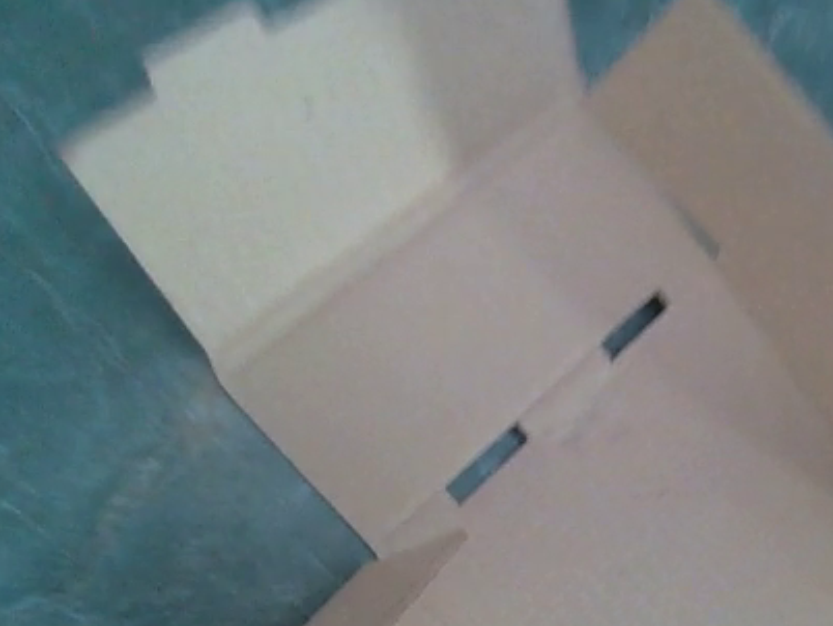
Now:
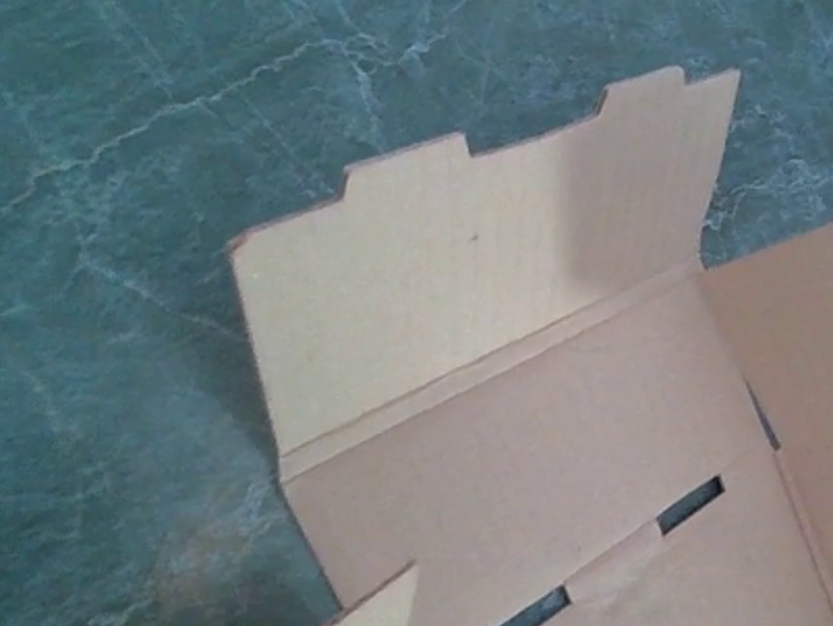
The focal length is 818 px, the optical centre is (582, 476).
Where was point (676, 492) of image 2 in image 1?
[615, 315]
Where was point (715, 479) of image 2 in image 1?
[655, 294]
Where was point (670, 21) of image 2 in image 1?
out of view
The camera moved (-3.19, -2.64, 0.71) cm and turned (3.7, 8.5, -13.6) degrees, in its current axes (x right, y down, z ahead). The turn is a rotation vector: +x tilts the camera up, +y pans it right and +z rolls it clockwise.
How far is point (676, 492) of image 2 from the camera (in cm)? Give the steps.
Same point in image 1: (615, 315)
Lens distortion: small
Corrected for the turn = (615, 315) rotated by (-3.7, -8.5, 13.6) degrees = (525, 366)
Parallax in x = 525 - 676 = -151 px
Pixels from centre = 525 - 582 = -57 px
Depth = (focal length · move right - pixels from centre · move ahead) / parallax = (818 · (-3.19) - (-57) · 0.71) / (-151) = (-2609.42 - (-40.47)) / (-151) = -2568.95 / (-151) = 17.0 cm
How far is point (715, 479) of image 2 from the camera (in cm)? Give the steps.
Same point in image 1: (655, 294)
Lens distortion: small
Corrected for the turn = (655, 294) rotated by (-3.7, -8.5, 13.6) degrees = (568, 357)
Parallax in x = 568 - 715 = -147 px
Pixels from centre = 568 - 582 = -14 px
Depth = (focal length · move right - pixels from centre · move ahead) / parallax = (818 · (-3.19) - (-14) · 0.71) / (-147) = (-2609.42 - (-9.94)) / (-147) = -2599.48 / (-147) = 17.7 cm
